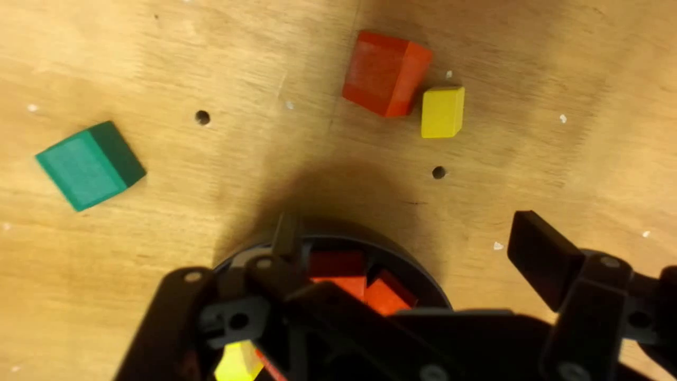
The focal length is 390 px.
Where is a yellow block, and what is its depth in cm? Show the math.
Location: (442, 98)
Edge pixels: (441, 137), (444, 87)
Size in pixels = √((444 - 441)² + (137 - 87)²) = 50 px
Actual size ≈ 2.9 cm
Depth = focal length × actual size / size in pixels = 390 × 2.9 / 50 = 22.6 cm
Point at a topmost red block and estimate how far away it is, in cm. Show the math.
Location: (391, 60)
Edge pixels: (371, 110), (398, 38)
Size in pixels = √((398 - 371)² + (110 - 38)²) = 77 px
Actual size ≈ 4.0 cm
Depth = focal length × actual size / size in pixels = 390 × 4.0 / 77 = 20.3 cm
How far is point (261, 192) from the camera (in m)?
0.265
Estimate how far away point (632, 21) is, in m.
0.233
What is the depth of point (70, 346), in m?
0.305
